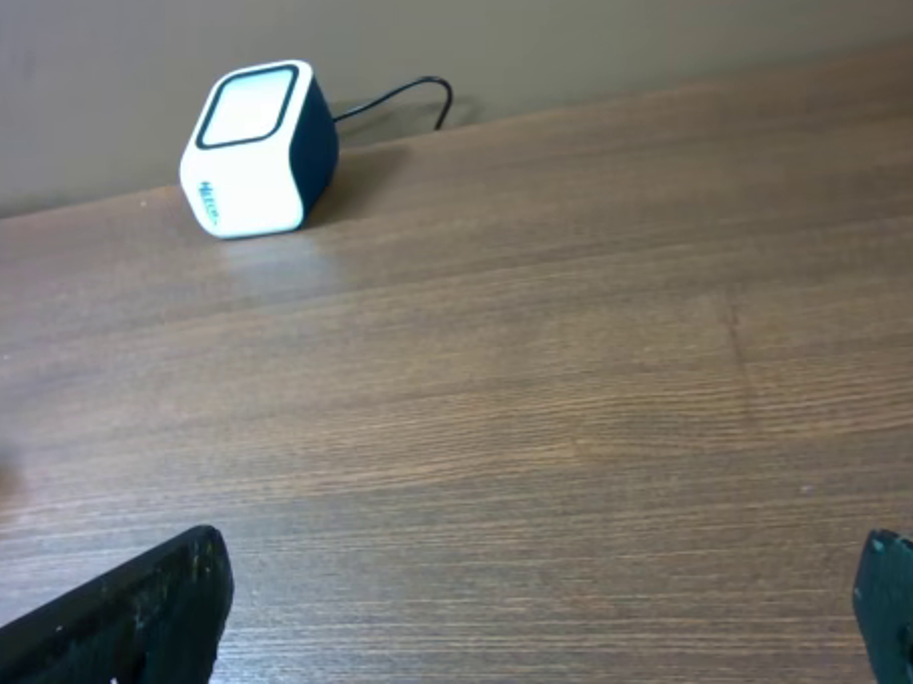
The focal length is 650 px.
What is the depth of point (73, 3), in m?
0.53
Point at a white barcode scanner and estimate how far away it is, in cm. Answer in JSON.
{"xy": [257, 163], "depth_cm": 45.2}
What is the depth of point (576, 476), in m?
0.26
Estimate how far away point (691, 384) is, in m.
0.29
